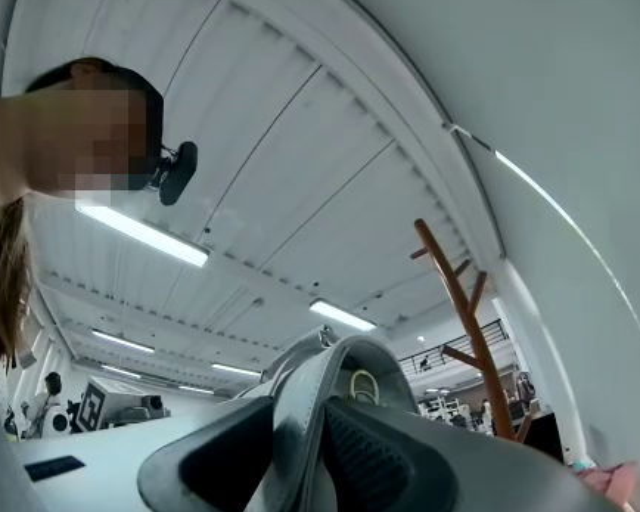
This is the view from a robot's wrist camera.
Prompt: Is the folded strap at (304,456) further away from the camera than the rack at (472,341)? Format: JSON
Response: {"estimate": false}

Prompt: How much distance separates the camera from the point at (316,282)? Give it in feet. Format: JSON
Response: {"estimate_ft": 9.0}

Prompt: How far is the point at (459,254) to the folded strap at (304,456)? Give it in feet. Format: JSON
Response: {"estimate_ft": 10.3}

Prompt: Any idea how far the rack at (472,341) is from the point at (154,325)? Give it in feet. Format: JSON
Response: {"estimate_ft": 13.6}

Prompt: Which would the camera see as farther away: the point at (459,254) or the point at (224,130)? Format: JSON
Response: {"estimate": "point at (459,254)"}

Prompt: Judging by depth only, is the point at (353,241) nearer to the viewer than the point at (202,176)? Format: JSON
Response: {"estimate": false}

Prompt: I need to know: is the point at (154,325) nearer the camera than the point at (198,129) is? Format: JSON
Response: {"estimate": false}

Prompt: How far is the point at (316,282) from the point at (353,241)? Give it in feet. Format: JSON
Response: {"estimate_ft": 2.5}

